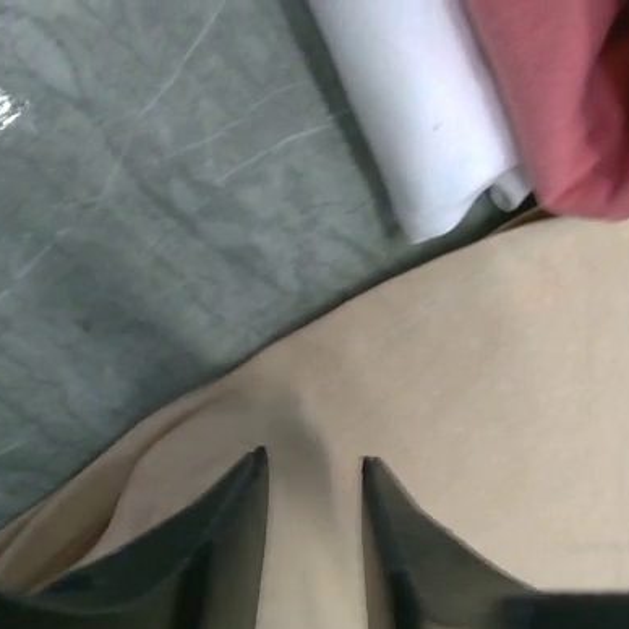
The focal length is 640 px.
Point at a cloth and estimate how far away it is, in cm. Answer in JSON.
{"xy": [556, 381], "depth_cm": 26.0}
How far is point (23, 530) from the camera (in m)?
0.163
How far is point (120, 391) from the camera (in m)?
0.165
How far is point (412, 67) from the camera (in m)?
0.147
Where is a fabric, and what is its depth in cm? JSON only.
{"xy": [409, 60], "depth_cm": 14.6}
